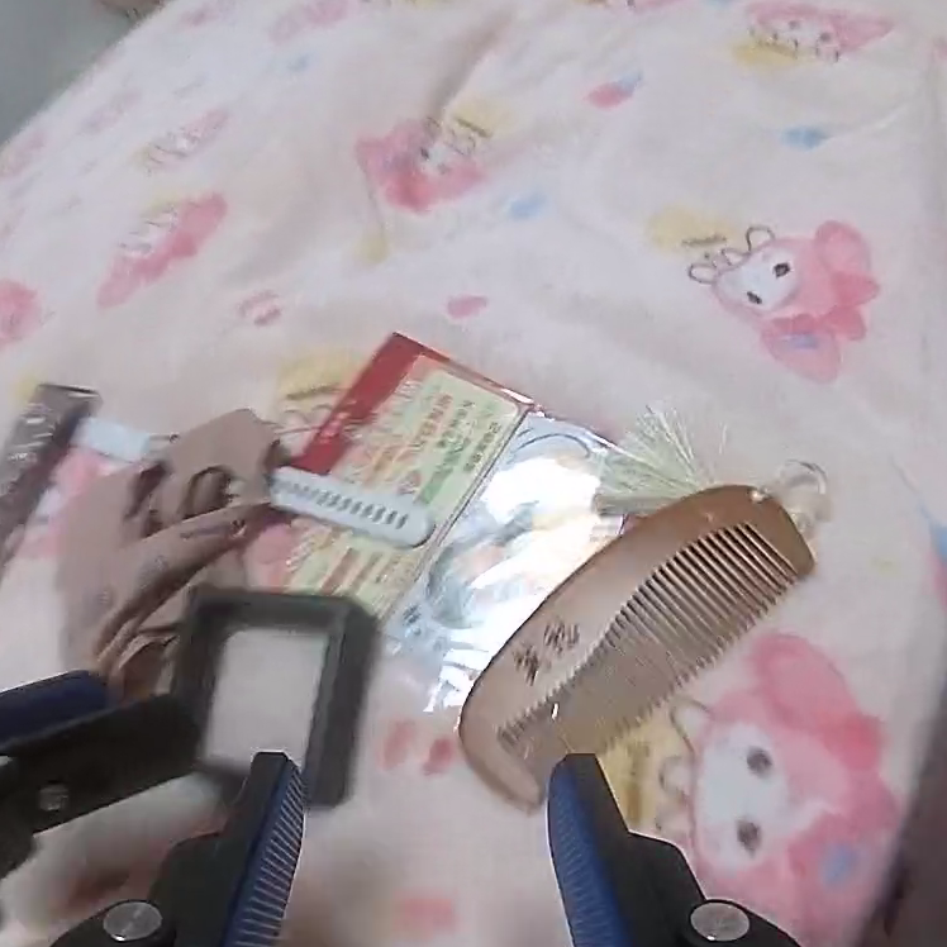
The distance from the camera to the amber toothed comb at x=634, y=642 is 21.8 centimetres.
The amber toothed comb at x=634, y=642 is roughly 4.8 centimetres across.
